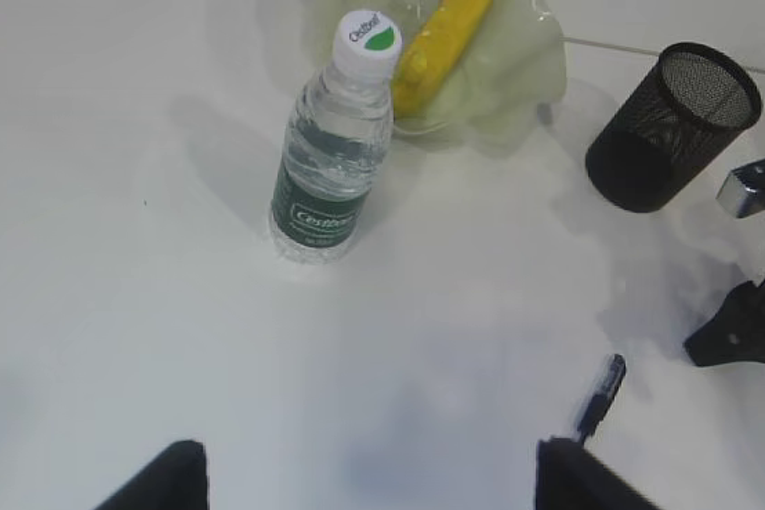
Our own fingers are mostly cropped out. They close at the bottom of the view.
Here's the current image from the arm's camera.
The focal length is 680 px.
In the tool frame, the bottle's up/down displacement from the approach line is 1.0 in up.
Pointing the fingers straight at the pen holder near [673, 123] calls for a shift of 8.4 in right and 0.9 in up.
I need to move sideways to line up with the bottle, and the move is 0.8 in left.
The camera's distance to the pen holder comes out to 18.9 in.
